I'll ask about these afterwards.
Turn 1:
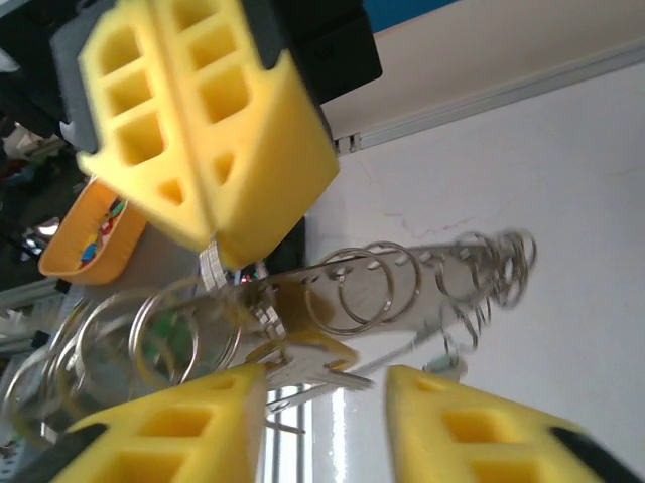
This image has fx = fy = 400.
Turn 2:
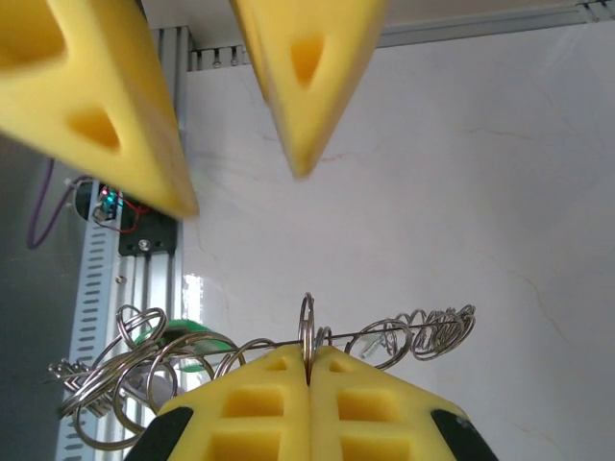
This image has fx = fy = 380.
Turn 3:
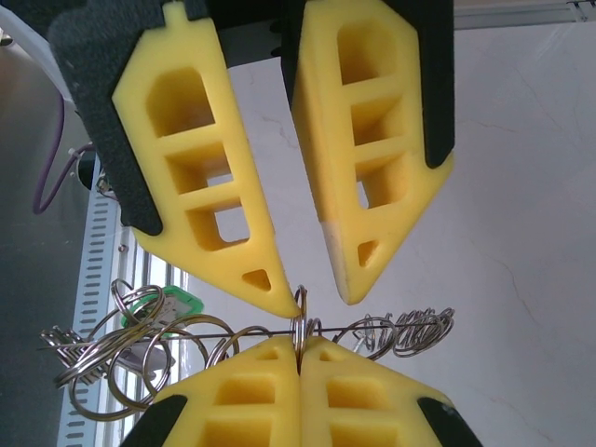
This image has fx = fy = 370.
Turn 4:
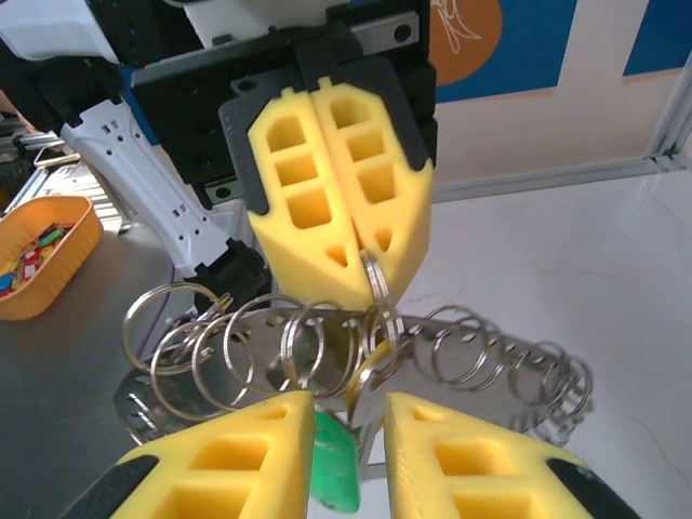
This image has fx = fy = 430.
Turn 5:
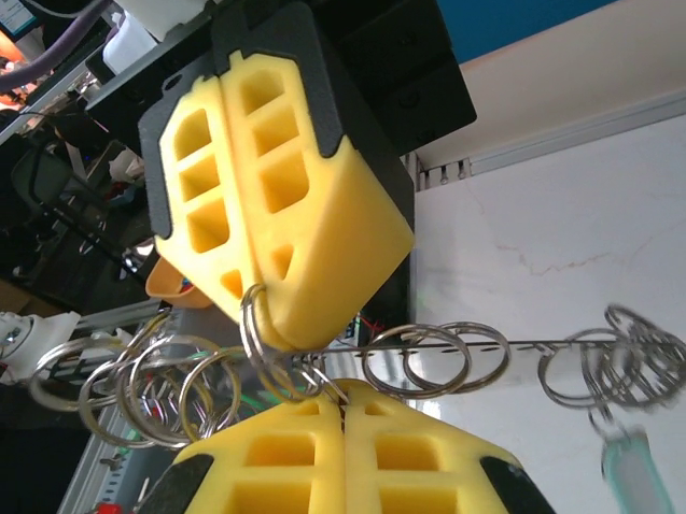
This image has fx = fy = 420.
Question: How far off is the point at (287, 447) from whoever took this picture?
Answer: 7.2 cm

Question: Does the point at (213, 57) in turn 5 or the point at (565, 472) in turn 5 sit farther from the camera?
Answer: The point at (565, 472) in turn 5

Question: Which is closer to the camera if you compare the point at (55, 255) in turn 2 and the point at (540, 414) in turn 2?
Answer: The point at (540, 414) in turn 2

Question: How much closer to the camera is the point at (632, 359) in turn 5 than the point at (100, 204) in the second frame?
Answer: 8.9 cm

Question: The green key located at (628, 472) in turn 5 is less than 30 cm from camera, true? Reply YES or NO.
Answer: NO

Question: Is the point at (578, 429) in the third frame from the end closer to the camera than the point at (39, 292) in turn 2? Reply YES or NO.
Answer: YES

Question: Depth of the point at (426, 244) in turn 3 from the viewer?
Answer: 46.9 cm

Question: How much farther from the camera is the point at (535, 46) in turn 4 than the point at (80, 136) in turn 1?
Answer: 56.9 cm

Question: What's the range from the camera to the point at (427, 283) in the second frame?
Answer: 44.1 cm

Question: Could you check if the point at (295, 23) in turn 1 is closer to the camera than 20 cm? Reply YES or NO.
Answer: YES

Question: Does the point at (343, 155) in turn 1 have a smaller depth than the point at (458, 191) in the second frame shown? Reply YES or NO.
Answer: NO

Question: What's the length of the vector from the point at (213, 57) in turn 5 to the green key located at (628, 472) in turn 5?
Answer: 44.6 cm

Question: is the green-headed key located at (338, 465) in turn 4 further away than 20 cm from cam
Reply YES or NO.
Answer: NO

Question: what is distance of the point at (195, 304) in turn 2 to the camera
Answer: 44.3 cm

